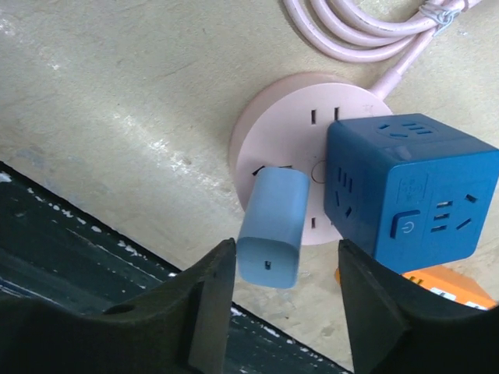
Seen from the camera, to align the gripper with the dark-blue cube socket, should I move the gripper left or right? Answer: right
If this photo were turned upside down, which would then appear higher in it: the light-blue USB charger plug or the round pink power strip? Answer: the light-blue USB charger plug
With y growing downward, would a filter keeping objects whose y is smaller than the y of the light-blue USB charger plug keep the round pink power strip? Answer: yes
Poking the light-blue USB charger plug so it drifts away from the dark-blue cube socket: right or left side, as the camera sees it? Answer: right
